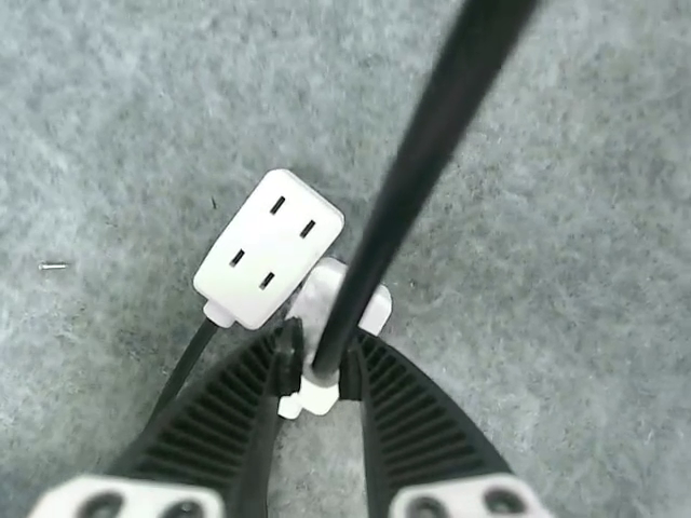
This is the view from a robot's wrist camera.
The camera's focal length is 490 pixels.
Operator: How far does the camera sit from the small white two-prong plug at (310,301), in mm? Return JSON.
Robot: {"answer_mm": 161}
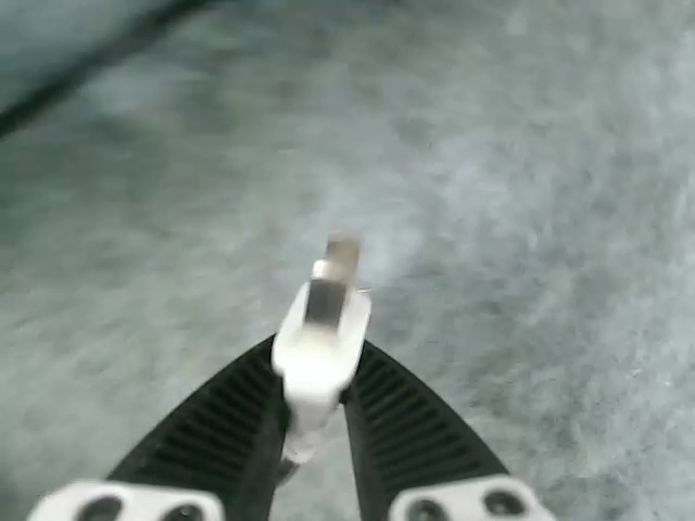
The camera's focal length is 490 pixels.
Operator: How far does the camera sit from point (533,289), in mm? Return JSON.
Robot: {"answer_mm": 165}
